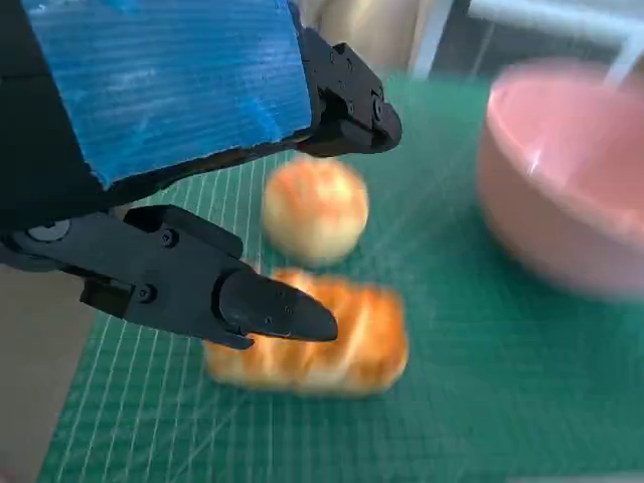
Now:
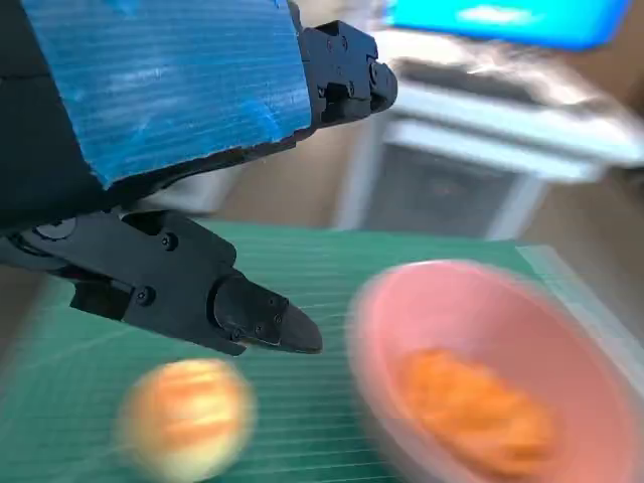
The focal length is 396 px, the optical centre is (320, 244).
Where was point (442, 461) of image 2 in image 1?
[584, 214]
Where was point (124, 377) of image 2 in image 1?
[231, 184]
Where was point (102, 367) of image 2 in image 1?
[209, 175]
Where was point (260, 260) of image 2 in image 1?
hidden
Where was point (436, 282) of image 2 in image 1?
[551, 89]
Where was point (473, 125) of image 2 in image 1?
out of view
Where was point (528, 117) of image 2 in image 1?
out of view
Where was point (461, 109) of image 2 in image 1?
out of view
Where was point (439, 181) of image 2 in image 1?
[509, 57]
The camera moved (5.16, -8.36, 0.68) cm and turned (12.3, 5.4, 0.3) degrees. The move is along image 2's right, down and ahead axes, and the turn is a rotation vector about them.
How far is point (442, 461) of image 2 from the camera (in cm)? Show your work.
In image 1: (584, 214)
Lens distortion: small
Corrected for the turn = (584, 214) rotated by (-12.3, -5.4, -0.3) degrees = (535, 298)
Disparity in y = 298 - 461 = -163 px
Pixels from centre = 298 - 244 = 54 px
Depth = (focal length × move down - pixels from centre × move ahead) / disparity = (396 × (-8.36) - 54 × 0.68) / (-163) = (-3310.56 - 36.72) / (-163) = -3347.28 / (-163) = 20.5 cm
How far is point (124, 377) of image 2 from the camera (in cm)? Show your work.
In image 1: (231, 184)
Lens distortion: small
Corrected for the turn = (231, 184) rotated by (-12.3, -5.4, -0.3) degrees = (192, 270)
Disparity in y = 270 - 377 = -107 px
Pixels from centre = 270 - 244 = 26 px
Depth = (focal length × move down - pixels from centre × move ahead) / disparity = (396 × (-8.36) - 26 × 0.68) / (-107) = (-3310.56 - 17.68) / (-107) = -3328.24 / (-107) = 31.1 cm
